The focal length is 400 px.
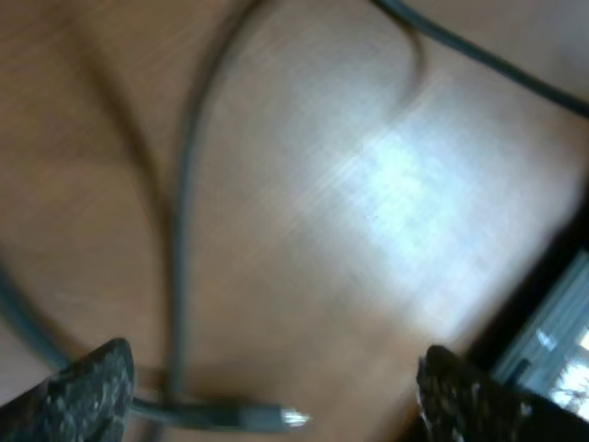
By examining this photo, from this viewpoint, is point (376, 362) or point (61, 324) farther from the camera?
point (376, 362)

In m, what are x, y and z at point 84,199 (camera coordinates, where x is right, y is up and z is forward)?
(-0.067, 0.007, 0.125)

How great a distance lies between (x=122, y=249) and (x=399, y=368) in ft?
0.528

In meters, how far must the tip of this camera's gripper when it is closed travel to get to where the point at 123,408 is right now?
0.038

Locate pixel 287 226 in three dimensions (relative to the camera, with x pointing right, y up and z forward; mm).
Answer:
(-3, -2, 165)

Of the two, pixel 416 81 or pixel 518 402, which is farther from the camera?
pixel 416 81

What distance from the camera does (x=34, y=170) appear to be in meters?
0.117

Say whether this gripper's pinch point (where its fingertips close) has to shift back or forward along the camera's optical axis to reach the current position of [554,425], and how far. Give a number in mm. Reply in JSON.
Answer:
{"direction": "back", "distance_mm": 35}

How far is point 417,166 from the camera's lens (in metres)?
0.195

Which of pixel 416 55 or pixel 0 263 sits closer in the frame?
pixel 0 263

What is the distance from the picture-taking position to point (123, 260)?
13.5 centimetres

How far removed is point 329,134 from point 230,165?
4.5 cm

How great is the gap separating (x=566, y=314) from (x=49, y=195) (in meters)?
0.295

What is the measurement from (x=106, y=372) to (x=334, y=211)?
4.55 inches

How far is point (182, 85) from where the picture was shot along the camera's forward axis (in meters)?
0.133

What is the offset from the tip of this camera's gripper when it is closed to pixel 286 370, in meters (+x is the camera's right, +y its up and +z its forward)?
(-0.001, -0.033, 0.085)

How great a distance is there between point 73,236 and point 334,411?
149 millimetres

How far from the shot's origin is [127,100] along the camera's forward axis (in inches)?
4.94

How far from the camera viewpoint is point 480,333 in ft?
0.821

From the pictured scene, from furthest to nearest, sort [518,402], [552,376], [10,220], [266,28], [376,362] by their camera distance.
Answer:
[552,376], [376,362], [266,28], [10,220], [518,402]

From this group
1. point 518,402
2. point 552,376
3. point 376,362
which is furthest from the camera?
point 552,376

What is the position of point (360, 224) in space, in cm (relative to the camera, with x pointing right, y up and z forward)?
(3.0, -0.1, 18.4)

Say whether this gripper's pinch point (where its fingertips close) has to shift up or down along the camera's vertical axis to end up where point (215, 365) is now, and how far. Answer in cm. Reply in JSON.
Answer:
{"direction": "down", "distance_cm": 2.5}

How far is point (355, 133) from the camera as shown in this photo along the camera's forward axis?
0.566 ft

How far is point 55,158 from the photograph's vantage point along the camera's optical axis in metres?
0.119

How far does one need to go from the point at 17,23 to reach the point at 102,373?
0.098 meters

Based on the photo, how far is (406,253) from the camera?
0.668ft
